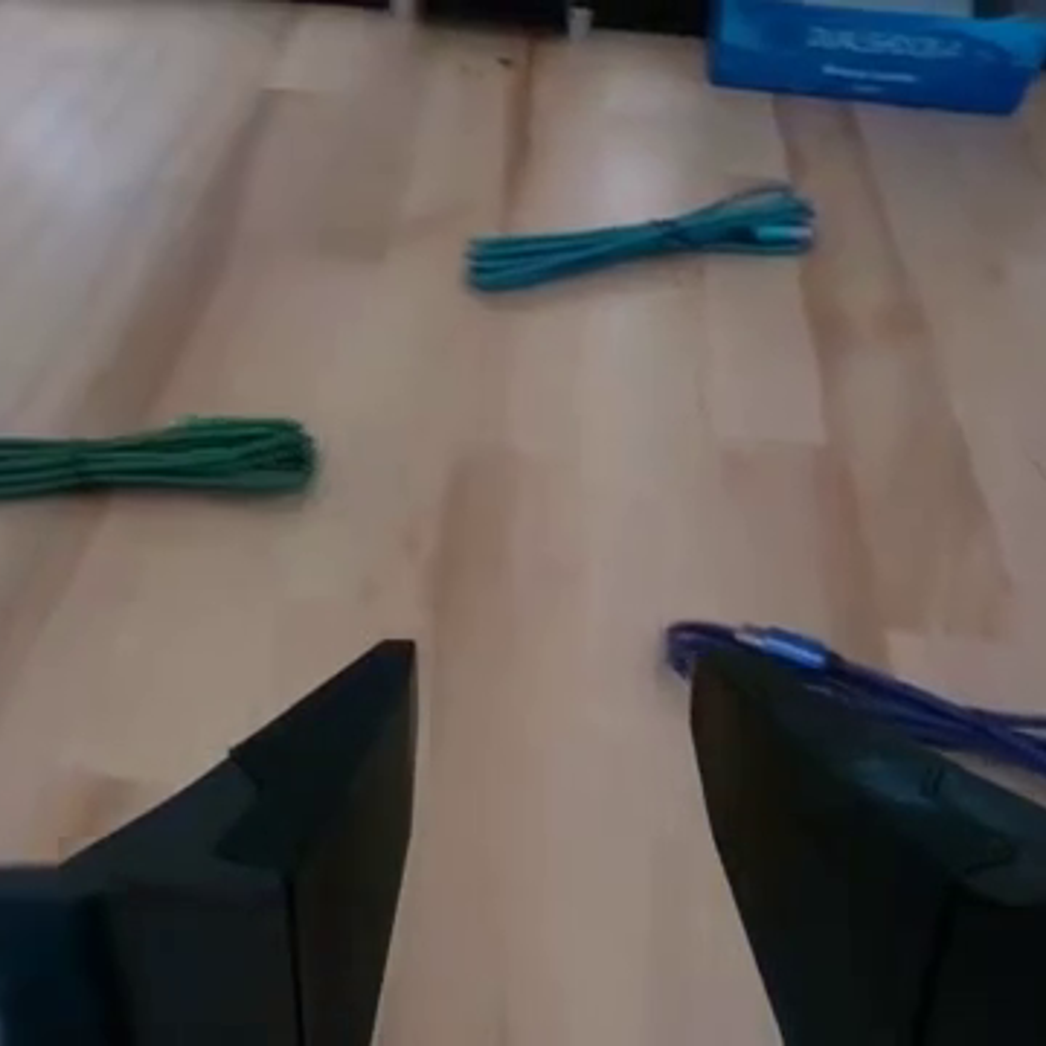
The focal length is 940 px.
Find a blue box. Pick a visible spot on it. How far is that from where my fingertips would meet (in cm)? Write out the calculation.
Where the fingertips would meet: pixel (571, 700), depth ≈ 11.0 cm
Blue box: pixel (788, 47), depth ≈ 52.5 cm
Ahead = object depth - fingertip depth = 52.5 - 11.0 = 41.5 cm
Right of the fingertips ≈ 16.1 cm
Down from the fingertips ≈ -29.3 cm
Total distance = √(ahead² + right² + down²) = √(41.5² + 16.1² + (-29.3)²) = 53.3 cm
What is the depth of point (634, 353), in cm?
37.9
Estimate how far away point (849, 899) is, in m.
0.072
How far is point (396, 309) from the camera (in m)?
0.391
